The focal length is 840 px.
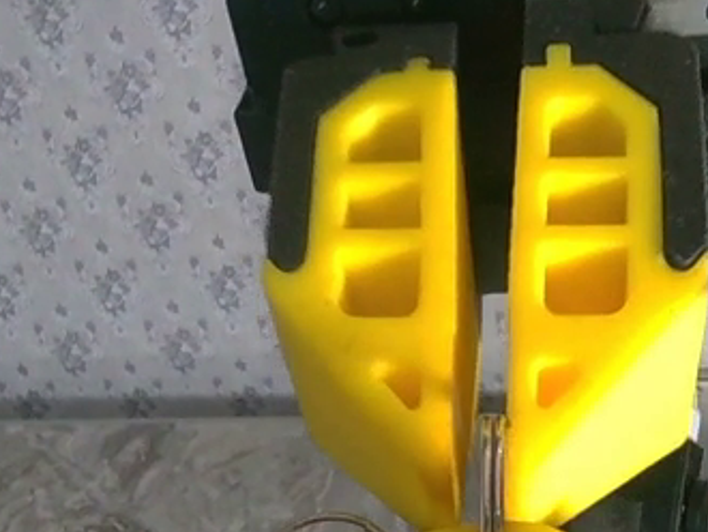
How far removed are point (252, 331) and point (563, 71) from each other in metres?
0.745

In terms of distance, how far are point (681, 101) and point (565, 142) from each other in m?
0.017

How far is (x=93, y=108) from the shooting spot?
792 millimetres

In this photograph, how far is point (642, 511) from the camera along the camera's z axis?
1.315 ft

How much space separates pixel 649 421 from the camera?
10.4 centimetres

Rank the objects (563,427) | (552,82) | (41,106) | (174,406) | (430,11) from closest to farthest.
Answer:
(563,427)
(552,82)
(430,11)
(41,106)
(174,406)

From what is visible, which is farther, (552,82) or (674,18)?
(674,18)

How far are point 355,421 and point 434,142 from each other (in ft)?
0.132

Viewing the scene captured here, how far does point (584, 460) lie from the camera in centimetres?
9.9

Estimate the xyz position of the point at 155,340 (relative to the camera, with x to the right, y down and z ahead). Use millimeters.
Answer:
(-194, 73, 874)

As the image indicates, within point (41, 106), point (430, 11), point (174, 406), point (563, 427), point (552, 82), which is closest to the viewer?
point (563, 427)

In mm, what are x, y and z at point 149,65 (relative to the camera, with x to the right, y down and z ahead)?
(-176, -176, 766)

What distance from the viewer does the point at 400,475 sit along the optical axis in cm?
10.1

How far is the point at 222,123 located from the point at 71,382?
33.2 centimetres

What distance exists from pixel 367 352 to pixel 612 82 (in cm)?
5.3

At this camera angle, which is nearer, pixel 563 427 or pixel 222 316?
pixel 563 427

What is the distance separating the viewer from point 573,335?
0.100 metres

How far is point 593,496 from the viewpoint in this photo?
4.07 inches

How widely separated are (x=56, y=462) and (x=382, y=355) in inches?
28.53

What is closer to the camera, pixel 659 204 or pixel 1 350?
pixel 659 204

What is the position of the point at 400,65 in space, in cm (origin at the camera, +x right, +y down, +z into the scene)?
(0.7, -3.1, 12.8)

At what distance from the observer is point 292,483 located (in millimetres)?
686

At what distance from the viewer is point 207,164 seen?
0.791 meters
